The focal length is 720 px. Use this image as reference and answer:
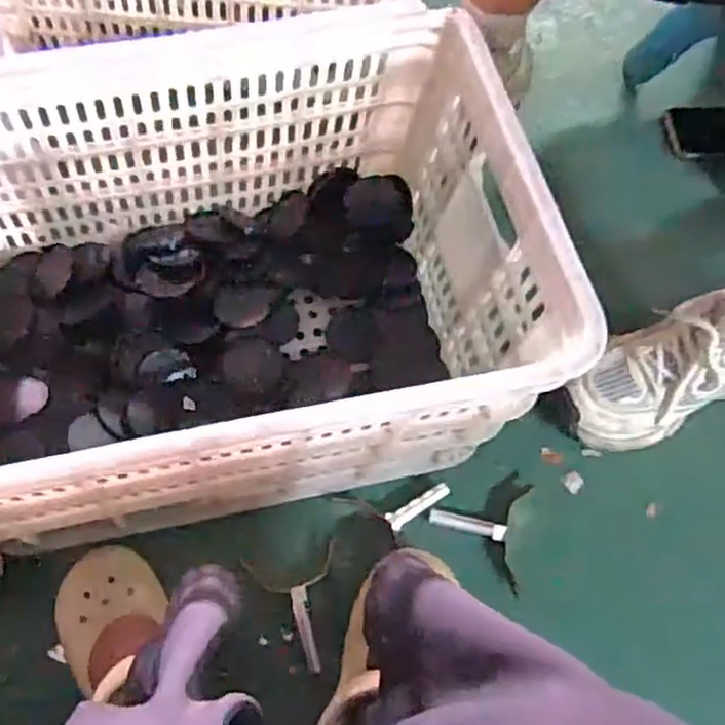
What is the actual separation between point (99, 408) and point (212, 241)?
0.780ft

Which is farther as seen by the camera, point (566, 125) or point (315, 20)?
point (566, 125)

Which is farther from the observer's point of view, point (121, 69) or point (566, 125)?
point (566, 125)

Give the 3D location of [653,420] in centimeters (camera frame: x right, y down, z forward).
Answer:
(29.8, 6.0, 81.4)

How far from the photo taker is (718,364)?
774mm

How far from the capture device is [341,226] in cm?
87.7

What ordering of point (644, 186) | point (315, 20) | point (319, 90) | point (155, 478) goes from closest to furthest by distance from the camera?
point (155, 478) → point (315, 20) → point (319, 90) → point (644, 186)

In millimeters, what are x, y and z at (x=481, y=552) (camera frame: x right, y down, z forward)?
(118, 196, 776)

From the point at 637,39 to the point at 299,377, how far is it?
693mm

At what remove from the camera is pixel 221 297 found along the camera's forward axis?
0.797 metres

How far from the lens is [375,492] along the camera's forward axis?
0.789 metres

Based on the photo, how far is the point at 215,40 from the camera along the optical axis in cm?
61.6

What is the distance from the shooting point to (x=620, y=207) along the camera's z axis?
3.714 feet

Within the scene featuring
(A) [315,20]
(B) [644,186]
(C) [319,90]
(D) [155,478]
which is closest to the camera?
(D) [155,478]

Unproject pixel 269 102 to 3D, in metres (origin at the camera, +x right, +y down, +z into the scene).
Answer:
(-0.092, -0.255, 0.700)

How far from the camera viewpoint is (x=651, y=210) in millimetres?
1109

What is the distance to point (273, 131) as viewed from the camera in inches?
29.26

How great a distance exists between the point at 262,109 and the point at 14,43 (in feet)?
1.452

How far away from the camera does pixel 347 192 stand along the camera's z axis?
87.0 centimetres

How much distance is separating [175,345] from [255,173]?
0.215m

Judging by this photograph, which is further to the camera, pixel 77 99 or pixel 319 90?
pixel 319 90

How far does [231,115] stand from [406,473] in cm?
41.3

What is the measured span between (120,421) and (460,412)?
32.9 centimetres
